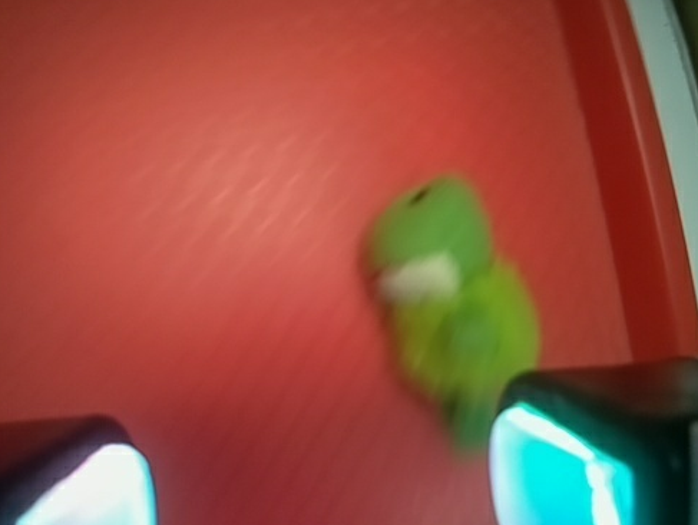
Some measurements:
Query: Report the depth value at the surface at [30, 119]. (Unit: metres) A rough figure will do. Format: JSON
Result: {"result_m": 0.14}
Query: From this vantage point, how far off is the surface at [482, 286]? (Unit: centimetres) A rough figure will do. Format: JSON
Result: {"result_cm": 14}
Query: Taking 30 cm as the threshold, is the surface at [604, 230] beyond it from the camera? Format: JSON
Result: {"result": false}
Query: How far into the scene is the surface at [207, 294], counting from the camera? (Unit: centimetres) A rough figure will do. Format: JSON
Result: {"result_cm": 15}
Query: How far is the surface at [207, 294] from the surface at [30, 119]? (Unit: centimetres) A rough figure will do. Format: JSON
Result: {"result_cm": 8}
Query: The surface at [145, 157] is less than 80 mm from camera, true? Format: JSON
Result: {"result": false}
